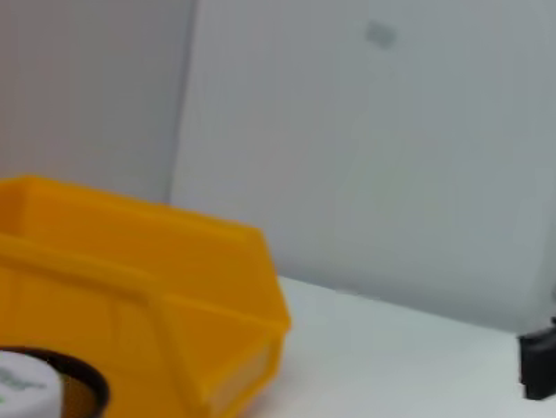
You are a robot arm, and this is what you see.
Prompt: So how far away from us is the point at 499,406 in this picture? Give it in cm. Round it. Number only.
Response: 63

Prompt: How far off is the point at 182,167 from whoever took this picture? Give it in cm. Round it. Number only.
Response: 91

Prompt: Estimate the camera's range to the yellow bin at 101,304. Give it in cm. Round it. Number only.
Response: 46

